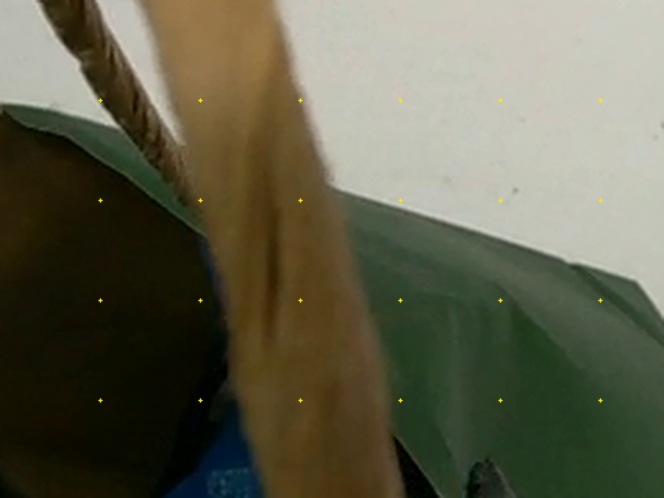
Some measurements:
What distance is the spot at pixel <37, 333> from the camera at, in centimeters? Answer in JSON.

{"estimate_cm": 21.8}

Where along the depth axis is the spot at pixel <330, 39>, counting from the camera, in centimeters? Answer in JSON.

{"estimate_cm": 53.4}

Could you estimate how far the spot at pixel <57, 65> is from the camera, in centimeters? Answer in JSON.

{"estimate_cm": 53.8}

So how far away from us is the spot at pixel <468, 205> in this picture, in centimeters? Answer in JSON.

{"estimate_cm": 47.9}

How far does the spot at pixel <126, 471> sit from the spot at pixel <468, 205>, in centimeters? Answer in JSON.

{"estimate_cm": 25.9}

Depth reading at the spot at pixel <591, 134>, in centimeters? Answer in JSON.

{"estimate_cm": 49.4}

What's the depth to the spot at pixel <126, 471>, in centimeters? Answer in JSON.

{"estimate_cm": 26.2}

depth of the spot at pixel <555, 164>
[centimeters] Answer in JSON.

{"estimate_cm": 48.7}

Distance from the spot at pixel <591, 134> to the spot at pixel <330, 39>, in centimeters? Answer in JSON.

{"estimate_cm": 14.3}

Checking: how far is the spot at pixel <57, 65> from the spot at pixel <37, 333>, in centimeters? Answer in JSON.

{"estimate_cm": 34.6}

